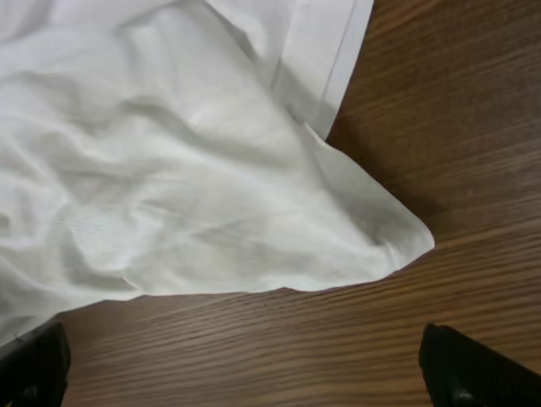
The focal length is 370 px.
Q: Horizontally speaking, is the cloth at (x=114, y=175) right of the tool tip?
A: no
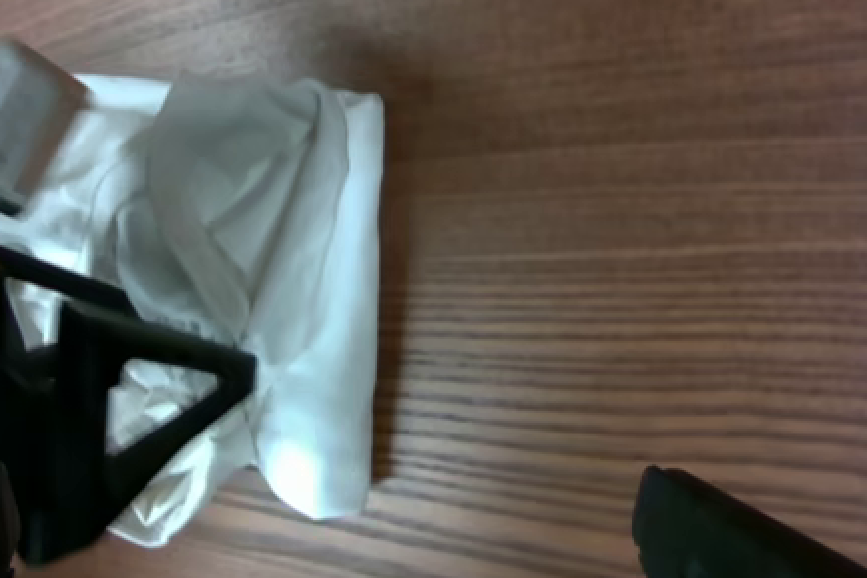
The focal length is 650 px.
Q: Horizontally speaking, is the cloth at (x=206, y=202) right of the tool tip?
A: no
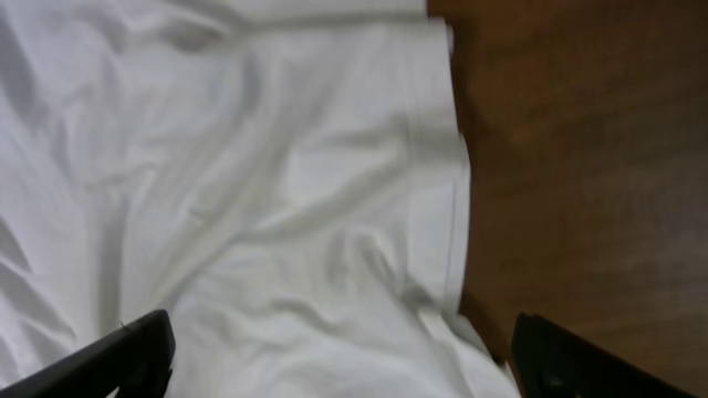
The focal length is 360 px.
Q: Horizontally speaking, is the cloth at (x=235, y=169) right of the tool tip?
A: no
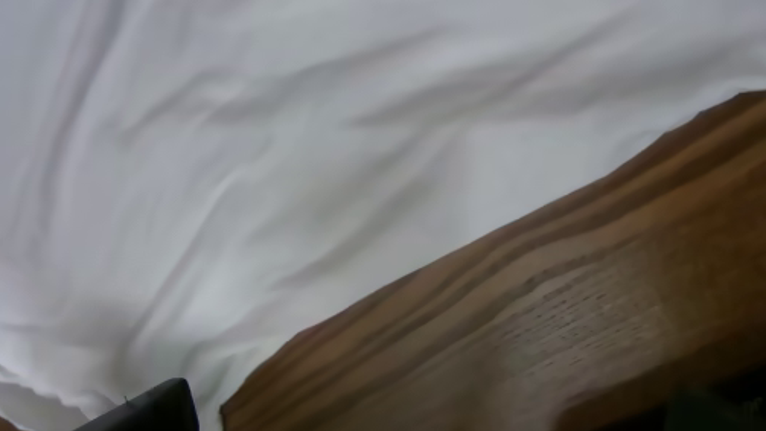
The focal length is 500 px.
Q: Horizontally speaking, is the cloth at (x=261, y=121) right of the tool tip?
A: no
